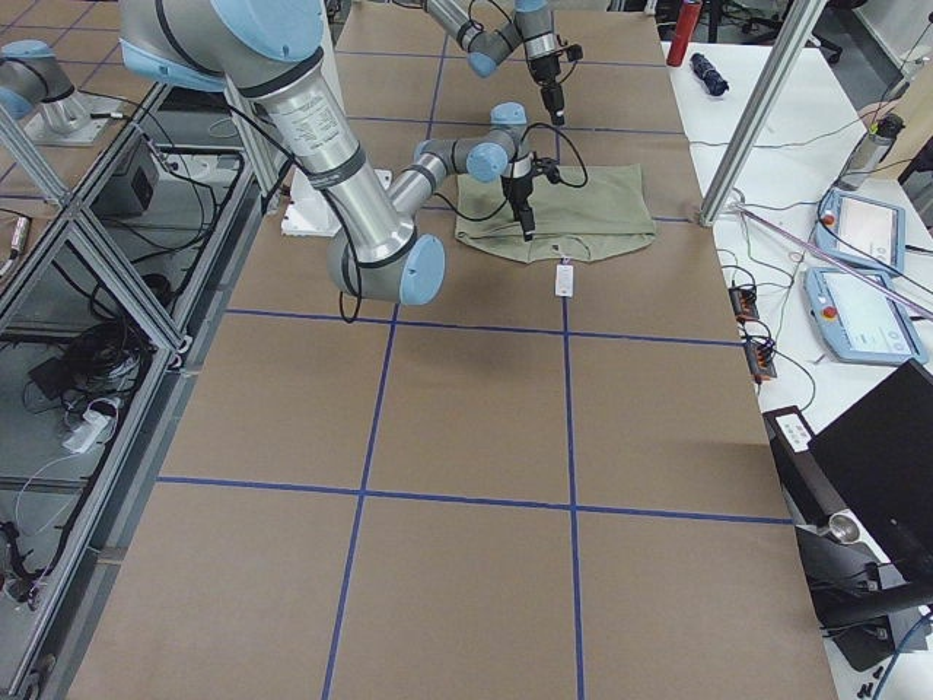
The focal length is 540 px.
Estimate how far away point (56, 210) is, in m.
1.50
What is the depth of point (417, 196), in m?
1.09
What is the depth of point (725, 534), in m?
0.98
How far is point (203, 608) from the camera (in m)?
0.91
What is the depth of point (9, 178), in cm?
157.9
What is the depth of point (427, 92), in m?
1.81
